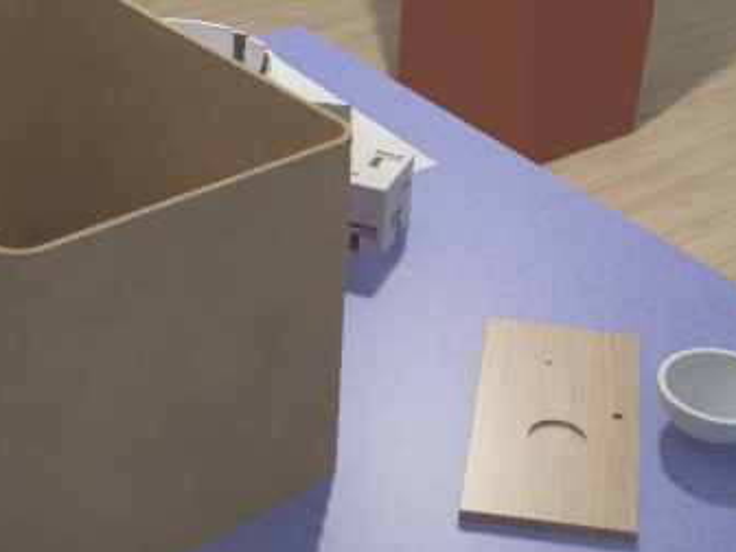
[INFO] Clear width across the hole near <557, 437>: 3.8 centimeters
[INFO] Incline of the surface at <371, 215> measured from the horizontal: 89 deg
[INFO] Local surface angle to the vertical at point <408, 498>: 90 deg
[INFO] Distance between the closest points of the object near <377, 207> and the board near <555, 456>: 11.4 centimeters
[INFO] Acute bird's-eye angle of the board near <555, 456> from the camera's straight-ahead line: 6 deg
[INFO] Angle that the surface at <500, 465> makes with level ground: 0 deg
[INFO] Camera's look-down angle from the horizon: 32 deg
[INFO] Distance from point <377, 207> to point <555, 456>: 27.2 centimeters
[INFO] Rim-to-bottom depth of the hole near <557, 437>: 0.3 centimeters
